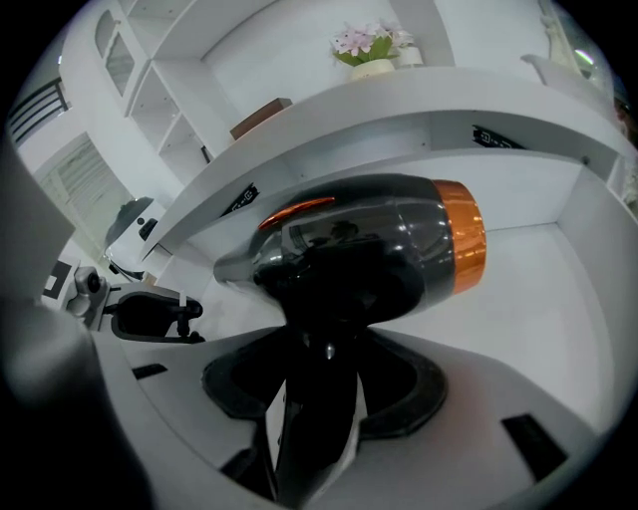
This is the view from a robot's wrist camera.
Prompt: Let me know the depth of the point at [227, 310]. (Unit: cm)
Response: The z-distance from the camera to the point at [227, 310] is 17.7cm.

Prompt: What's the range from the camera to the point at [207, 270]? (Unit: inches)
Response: Relative to the camera, the point at [207, 270] sits at a depth of 9.5in.

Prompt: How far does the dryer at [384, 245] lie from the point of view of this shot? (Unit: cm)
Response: The dryer at [384, 245] lies at roughly 5.5cm from the camera.

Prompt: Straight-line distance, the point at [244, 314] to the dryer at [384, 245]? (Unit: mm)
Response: From the point at [244, 314] to the dryer at [384, 245] it is 174mm.

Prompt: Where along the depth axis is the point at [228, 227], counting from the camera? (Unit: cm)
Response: The point at [228, 227] sits 16.6cm from the camera.

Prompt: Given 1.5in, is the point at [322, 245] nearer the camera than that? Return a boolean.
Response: False

